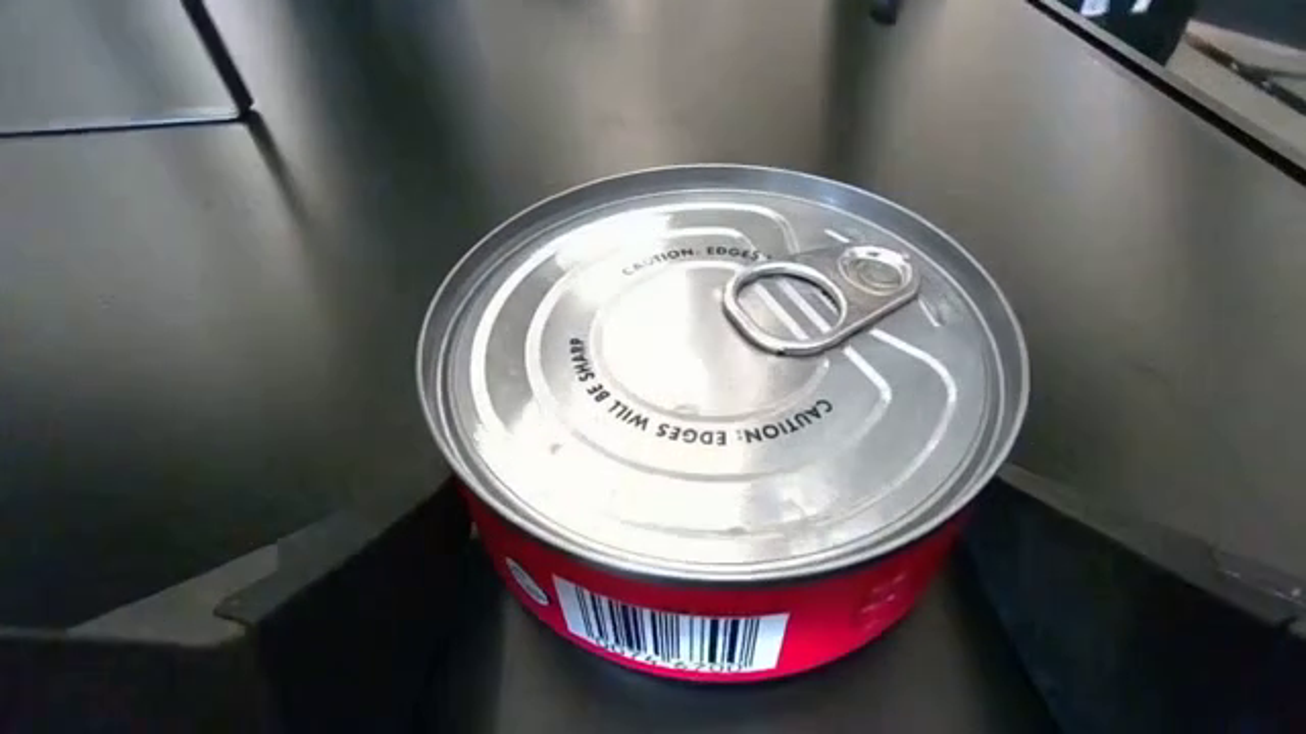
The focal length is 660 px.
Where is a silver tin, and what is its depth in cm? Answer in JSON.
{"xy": [705, 457], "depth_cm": 8.0}
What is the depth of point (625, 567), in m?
0.07
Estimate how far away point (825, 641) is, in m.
0.08
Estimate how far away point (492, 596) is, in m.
0.10
